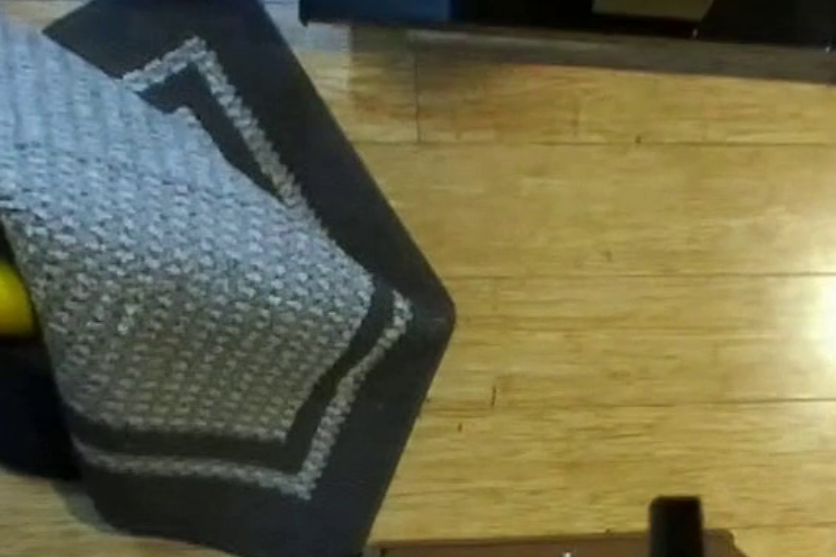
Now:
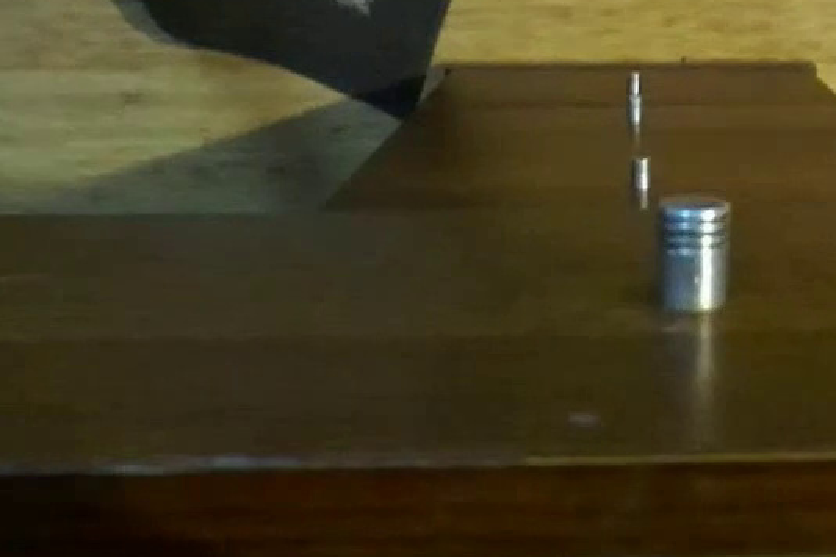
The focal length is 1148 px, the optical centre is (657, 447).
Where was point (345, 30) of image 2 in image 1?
[285, 516]
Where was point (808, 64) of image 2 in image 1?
[724, 532]
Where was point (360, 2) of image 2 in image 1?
[302, 490]
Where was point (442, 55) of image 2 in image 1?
[378, 535]
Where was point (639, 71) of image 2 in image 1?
[568, 548]
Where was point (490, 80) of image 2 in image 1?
out of view
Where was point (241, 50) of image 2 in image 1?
[182, 537]
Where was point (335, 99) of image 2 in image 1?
out of view
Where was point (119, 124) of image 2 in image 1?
out of view
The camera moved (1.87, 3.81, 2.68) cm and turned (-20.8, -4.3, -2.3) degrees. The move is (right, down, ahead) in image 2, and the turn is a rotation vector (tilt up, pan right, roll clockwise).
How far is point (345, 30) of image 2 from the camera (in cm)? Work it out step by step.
Same point in image 1: (285, 516)
Lens distortion: small
Corrected for the turn = (285, 516) rotated by (20.8, 4.3, 2.3) degrees = (370, 77)
Parallax in y = 77 - 30 = 47 px
Pixels from centre = 77 - 447 = -370 px
Depth = (focal length * move down - pixels from centre * move ahead) / parallax = (1148 * 3.81 - (-370) * 2.68) / 47 = (4373.88 - (-991.6)) / 47 = 5365.48 / 47 = 114.2 cm
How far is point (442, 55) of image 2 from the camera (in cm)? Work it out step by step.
Same point in image 1: (378, 535)
Lens distortion: small
Corrected for the turn = (378, 535) rotated by (20.8, 4.3, 2.3) degrees = (464, 101)
Parallax in y = 101 - 55 = 46 px
Pixels from centre = 101 - 447 = -346 px
Depth = (focal length * move down - pixels from centre * move ahead) / parallax = (1148 * 3.81 - (-346) * 2.68) / 46 = (4373.88 - (-927.28)) / 46 = 5301.16 / 46 = 115.2 cm
